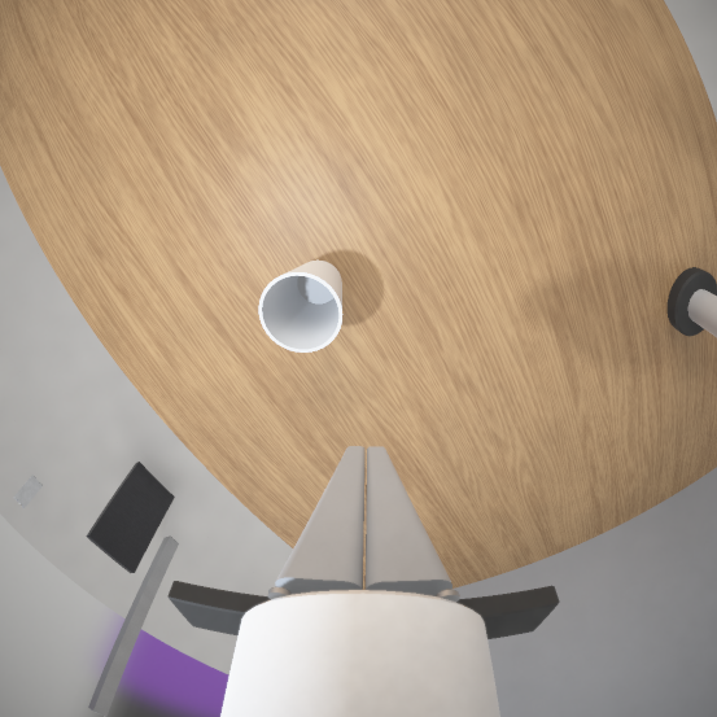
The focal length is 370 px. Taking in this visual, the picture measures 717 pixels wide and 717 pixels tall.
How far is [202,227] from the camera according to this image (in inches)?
13.95

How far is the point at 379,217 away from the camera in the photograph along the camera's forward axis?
341 mm

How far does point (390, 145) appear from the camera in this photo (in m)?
0.31

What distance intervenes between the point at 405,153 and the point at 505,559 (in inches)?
27.17

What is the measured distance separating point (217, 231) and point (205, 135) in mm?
106

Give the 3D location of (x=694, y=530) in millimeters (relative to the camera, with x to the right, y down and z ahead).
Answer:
(624, 321, 424)

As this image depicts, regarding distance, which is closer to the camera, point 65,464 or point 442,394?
point 442,394

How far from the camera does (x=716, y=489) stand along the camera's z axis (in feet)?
1.46

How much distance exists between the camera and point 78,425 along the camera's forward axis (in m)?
1.41

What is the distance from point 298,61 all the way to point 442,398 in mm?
404

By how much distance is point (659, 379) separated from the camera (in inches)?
15.62

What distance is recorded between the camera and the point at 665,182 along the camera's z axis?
281 mm

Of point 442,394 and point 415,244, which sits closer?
point 415,244

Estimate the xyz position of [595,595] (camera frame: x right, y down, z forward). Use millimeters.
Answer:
(428, 428, 467)

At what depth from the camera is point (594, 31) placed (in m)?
0.22

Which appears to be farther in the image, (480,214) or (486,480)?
(486,480)

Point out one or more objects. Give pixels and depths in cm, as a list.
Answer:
- cup [304,307]: 36.9 cm

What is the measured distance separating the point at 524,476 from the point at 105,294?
25.13 inches
